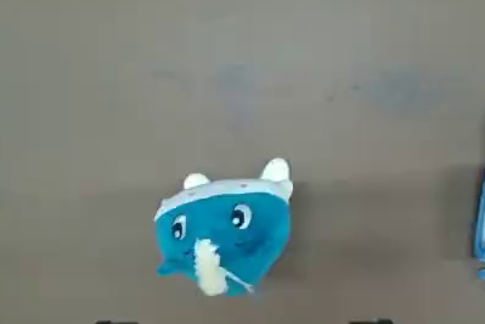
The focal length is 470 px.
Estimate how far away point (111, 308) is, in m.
0.642
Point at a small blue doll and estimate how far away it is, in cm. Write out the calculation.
Location: (223, 230)
Edge pixels: (156, 234), (290, 224)
Span in the image = sqrt((290 - 156)^2 + (234 - 224)^2) = 134 px
Actual span: about 13.3 cm
Depth = focal length * actual span / span in the image = 470 * 13.3 / 134 = 46.6 cm
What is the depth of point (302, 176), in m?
0.612
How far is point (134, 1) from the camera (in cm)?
57.9
